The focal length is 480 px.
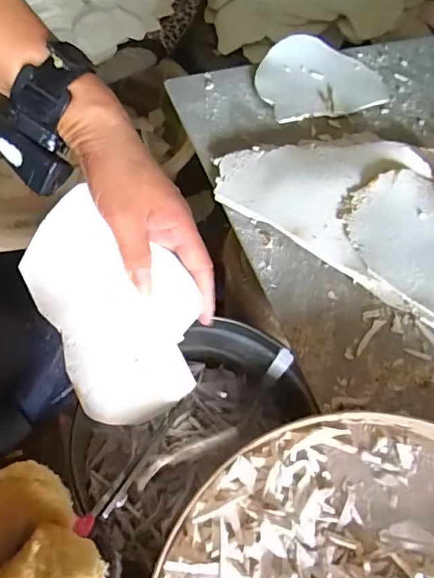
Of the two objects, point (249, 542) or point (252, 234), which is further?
point (252, 234)

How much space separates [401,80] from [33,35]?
470 mm

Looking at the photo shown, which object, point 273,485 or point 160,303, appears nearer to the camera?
point 160,303

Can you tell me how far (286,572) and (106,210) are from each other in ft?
0.870

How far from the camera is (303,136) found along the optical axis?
517 millimetres

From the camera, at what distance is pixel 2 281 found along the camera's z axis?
1.409 feet

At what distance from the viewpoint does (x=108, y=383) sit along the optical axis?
12.28 inches

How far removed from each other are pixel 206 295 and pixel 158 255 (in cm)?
4.4

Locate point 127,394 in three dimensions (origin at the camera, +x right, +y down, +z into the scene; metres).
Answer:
(-0.058, 0.066, 0.312)

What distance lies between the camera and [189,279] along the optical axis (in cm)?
33.4

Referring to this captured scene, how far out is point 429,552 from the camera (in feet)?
1.155

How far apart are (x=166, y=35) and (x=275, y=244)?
2.421ft

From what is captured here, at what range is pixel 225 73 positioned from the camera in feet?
1.832

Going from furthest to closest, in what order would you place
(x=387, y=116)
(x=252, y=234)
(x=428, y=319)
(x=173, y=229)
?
(x=387, y=116), (x=252, y=234), (x=428, y=319), (x=173, y=229)

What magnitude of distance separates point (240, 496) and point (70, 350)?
0.160 meters

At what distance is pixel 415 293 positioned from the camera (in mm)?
408

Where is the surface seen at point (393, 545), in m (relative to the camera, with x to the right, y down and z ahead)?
(0.117, 0.170, 0.354)

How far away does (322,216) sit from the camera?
17.48 inches

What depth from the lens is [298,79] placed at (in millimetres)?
559

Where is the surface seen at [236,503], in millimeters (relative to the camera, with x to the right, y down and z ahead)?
(12, 150, 357)

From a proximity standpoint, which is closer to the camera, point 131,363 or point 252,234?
point 131,363

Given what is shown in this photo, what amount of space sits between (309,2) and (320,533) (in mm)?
1028

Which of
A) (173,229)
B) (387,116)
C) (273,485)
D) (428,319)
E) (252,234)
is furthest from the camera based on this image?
(387,116)
